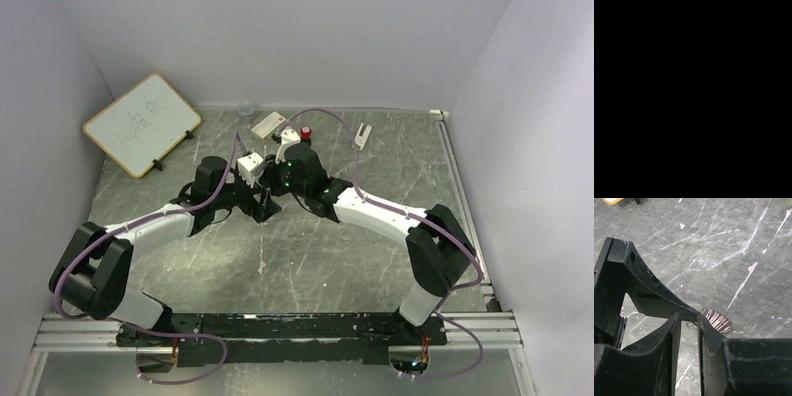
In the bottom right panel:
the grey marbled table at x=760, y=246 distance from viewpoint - 0.300 m.
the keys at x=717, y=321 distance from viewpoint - 0.294 m.
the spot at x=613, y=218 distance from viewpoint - 0.442 m.
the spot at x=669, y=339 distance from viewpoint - 0.091 m.
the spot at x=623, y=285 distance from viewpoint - 0.139 m.
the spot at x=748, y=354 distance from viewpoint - 0.033 m.
